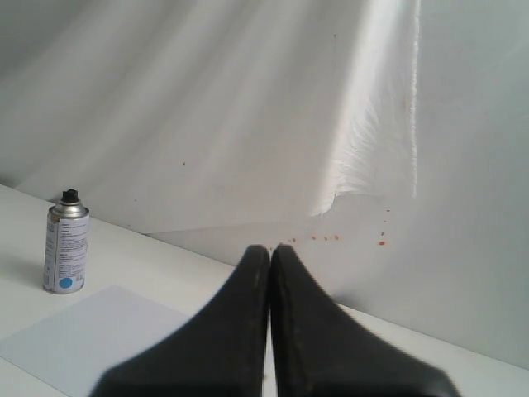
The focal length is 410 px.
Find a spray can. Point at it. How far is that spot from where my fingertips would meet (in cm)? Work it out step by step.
Where the fingertips would meet: pixel (268, 297), depth ≈ 12.0 cm
Spray can: pixel (65, 246), depth ≈ 63.6 cm
Ahead = object depth - fingertip depth = 63.6 - 12.0 = 51.6 cm
Right of the fingertips ≈ -30.8 cm
Down from the fingertips ≈ 6.6 cm
Distance = sqrt(ahead^2 + right^2 + down^2) = sqrt(51.6^2 + (-30.8)^2 + 6.6^2) = 60.5 cm
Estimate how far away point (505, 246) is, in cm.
64.8
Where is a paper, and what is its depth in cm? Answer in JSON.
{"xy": [95, 335], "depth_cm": 57.4}
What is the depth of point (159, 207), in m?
0.890
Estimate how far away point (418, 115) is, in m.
0.659
